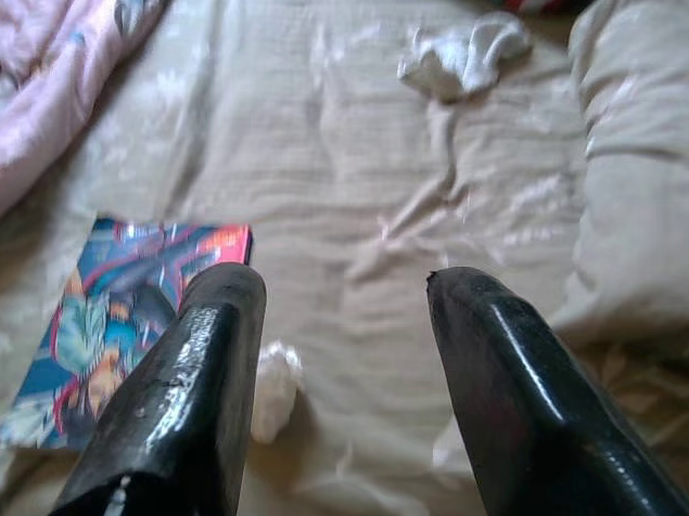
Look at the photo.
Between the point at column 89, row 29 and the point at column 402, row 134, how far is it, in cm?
That's roughly 46.4 centimetres.
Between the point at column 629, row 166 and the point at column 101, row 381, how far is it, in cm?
That's roughly 49.3 centimetres.
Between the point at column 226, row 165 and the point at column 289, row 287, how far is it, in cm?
That's roughly 19.5 centimetres.
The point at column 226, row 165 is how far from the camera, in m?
The camera is 0.521 metres from the point at column 226, row 165.
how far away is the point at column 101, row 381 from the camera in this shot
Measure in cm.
Close to 34.3 centimetres.
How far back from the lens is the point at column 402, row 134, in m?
Depth: 0.563 metres.
